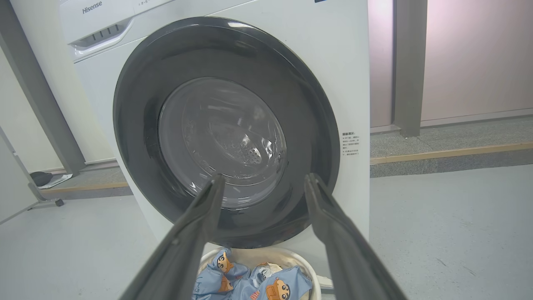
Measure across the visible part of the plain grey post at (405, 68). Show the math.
Actual size ≈ 15.6 cm
Edges: (394, 68), (424, 68)
Size in the image = 424 − 394 = 30 px
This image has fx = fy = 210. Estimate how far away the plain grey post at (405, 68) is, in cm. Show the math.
Distance = focal length × actual size ÷ size in the image = 210 × 15.6 ÷ 30 = 109.2 cm
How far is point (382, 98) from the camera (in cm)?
130.1
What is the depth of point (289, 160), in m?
0.416
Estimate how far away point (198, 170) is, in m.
0.530
